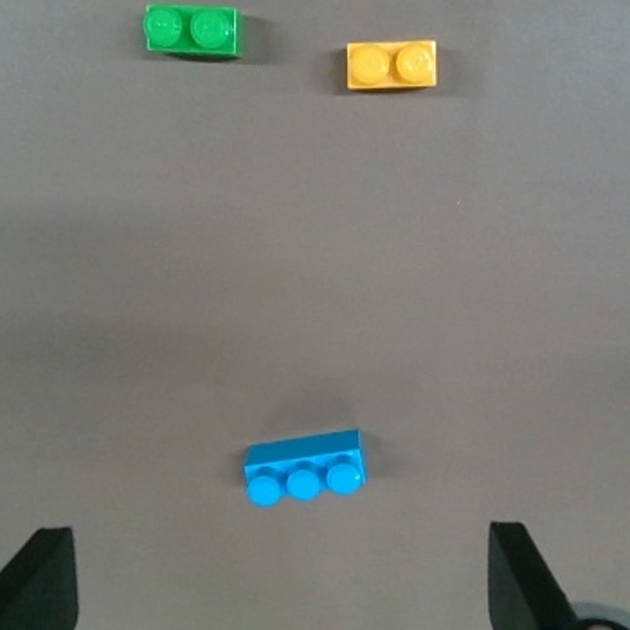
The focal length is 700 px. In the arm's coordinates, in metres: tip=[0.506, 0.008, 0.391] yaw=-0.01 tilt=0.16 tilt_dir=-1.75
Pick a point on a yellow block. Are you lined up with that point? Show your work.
Yellow block: pixel (378, 63)
Going straight down, the gripper lands at: (329, 230)
Error right in the image: about 0.038 m
Error up in the image: about 0.122 m
Image right, in the arm's axes = (cos(yaw), sin(yaw)) = (cos(-0.01), sin(-0.01)) = (1.000, -0.010)
Image up, in the arm's axes = (-sin(yaw), cos(yaw)) = (0.010, 1.000)
Move = error right * image right + error up * image up = 0.038 * (1.000, -0.010) + 0.122 * (0.010, 1.000) = (0.039, 0.122) m
Target = tip + move = (0.506, 0.008) + (0.039, 0.122) = (0.545, 0.130) m
Length of the move = sqrt(0.039^2 + 0.122^2) = 0.128 m
Lined up (within 0.02 m)? 0.128 >= 0.02, so no
